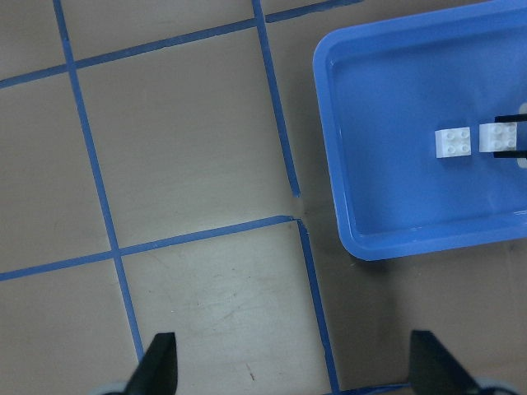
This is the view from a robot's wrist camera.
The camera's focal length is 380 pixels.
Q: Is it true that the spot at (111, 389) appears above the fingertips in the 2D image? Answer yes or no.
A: No.
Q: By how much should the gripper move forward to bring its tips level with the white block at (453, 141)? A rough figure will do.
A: 29 cm ahead.
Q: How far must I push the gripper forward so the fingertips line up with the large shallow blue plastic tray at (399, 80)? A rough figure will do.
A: 31 cm along the approach axis.
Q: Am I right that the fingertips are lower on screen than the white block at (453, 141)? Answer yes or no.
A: Yes.
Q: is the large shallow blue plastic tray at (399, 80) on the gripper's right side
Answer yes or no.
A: yes
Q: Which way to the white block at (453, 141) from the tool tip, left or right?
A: Easy: right.
